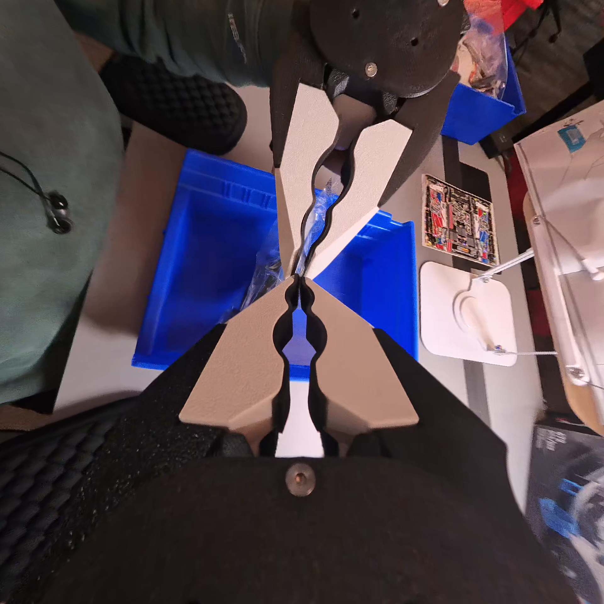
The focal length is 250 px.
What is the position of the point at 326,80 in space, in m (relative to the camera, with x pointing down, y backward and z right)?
(-0.117, -0.134, 0.013)

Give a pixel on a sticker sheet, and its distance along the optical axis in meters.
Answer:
[457,222], 0.521 meters

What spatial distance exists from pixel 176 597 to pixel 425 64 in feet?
0.64

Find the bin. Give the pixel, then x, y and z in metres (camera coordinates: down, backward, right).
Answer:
[212,261], at (-0.054, -0.338, -0.119)

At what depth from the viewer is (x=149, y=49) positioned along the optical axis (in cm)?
26.7

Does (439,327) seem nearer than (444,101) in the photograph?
No

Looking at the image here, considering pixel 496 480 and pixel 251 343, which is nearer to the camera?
pixel 496 480

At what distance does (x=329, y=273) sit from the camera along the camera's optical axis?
394mm

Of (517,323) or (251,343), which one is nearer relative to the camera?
(251,343)

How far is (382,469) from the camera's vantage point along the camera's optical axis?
5.1cm

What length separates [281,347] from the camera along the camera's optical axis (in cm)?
10.1

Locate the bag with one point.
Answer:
[265, 277]

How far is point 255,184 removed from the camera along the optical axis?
0.29 m

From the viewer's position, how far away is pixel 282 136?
0.13 m

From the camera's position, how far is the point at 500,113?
0.51m

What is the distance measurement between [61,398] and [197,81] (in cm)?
44.2

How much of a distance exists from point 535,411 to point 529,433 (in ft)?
0.15

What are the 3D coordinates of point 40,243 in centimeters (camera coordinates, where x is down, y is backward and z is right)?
(-5.2, -22.6, -23.3)

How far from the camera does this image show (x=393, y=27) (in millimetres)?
119

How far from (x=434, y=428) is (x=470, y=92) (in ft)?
2.08
